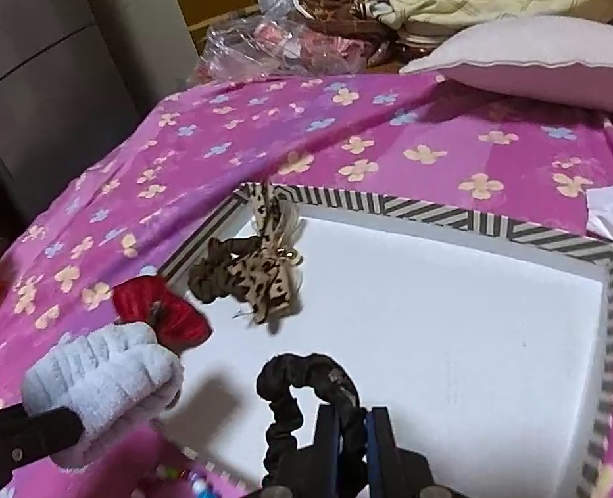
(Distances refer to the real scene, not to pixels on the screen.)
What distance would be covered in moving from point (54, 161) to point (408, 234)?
1319mm

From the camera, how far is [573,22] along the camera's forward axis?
368mm

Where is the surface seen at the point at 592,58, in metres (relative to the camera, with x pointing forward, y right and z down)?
(0.318, 0.294, -0.222)

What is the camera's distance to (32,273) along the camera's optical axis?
513 millimetres

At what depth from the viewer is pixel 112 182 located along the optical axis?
0.644m

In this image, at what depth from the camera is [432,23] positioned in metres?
0.684

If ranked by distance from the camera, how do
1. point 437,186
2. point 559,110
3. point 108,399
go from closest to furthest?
point 108,399 → point 437,186 → point 559,110

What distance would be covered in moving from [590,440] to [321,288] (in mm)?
215

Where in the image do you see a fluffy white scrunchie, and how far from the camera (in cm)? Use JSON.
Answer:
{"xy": [108, 374], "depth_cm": 18.5}

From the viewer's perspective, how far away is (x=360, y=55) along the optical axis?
30.82 inches

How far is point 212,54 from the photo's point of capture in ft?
2.719

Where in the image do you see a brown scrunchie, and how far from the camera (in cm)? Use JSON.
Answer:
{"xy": [212, 268], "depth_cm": 33.5}

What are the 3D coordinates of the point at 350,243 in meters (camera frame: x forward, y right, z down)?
(0.334, 0.037, -0.005)

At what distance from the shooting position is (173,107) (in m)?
0.777

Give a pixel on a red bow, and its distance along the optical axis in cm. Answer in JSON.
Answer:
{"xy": [166, 311], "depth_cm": 29.2}

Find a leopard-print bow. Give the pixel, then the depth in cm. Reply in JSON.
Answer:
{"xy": [269, 278], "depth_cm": 28.8}

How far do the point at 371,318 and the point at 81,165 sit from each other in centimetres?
138.0

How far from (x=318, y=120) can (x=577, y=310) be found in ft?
1.437

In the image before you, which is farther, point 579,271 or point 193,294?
point 193,294

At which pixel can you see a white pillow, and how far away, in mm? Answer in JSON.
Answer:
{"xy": [566, 62], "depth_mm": 332}

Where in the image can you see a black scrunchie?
[297,389]

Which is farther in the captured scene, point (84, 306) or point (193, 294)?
point (84, 306)

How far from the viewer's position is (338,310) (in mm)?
286
